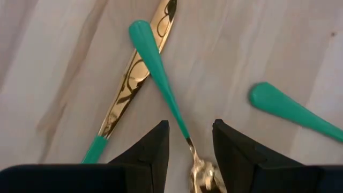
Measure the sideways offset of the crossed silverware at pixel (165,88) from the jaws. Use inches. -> 0.6 inches to the left.
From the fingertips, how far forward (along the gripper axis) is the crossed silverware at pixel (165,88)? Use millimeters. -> 28 millimeters.
